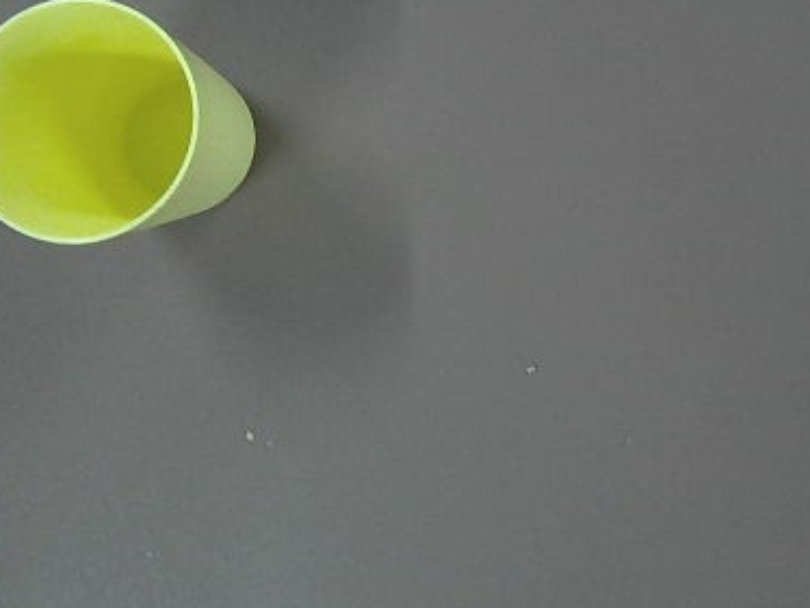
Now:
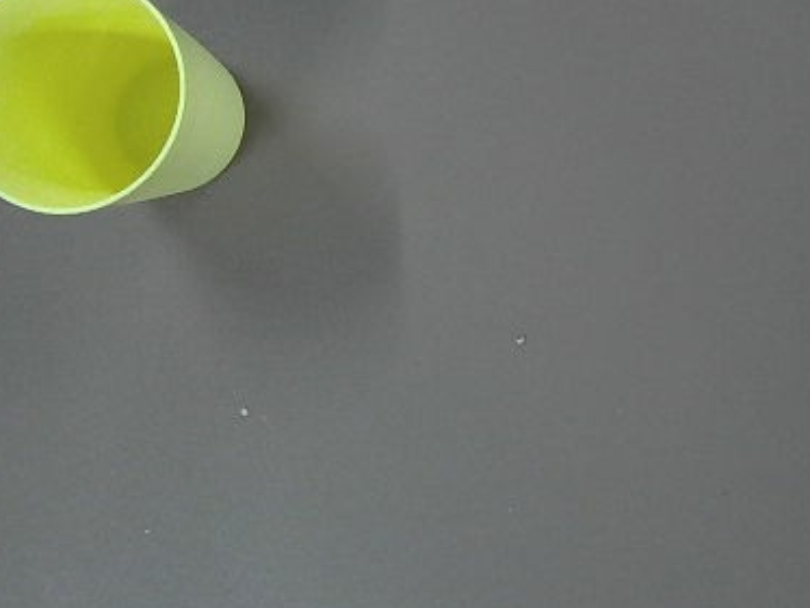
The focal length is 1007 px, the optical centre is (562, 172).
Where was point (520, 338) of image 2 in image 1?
[531, 368]
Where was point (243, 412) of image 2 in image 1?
[250, 438]
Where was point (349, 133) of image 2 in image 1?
[361, 157]
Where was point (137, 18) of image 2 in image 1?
[148, 43]
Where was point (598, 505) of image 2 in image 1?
[607, 538]
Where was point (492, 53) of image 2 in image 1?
[507, 78]
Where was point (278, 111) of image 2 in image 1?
[289, 134]
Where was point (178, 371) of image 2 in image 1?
[185, 395]
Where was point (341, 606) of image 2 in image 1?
out of view
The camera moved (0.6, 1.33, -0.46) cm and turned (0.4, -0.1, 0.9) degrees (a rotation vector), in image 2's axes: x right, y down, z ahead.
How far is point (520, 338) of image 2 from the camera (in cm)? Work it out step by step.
Same point in image 1: (531, 368)
Lens distortion: small
Corrected for the turn = (531, 368) rotated by (-0.4, 0.1, -0.9) degrees = (536, 376)
Parallax in y = 376 - 338 = 38 px
Pixels from centre = 376 - 172 = 204 px
Depth = (focal length × move down - pixels from centre × move ahead) / parallax = (1007 × 1.33 - 204 × (-0.46)) / 38 = (1339.31 - (-93.84)) / 38 = 1433.15 / 38 = 37.7 cm
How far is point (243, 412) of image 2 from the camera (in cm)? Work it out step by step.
Same point in image 1: (250, 438)
Lens distortion: small
Corrected for the turn = (250, 438) rotated by (-0.4, 0.1, -0.9) degrees = (256, 450)
Parallax in y = 450 - 412 = 38 px
Pixels from centre = 450 - 172 = 278 px
Depth = (focal length × move down - pixels from centre × move ahead) / parallax = (1007 × 1.33 - 278 × (-0.46)) / 38 = (1339.31 - (-127.88)) / 38 = 1467.19 / 38 = 38.6 cm
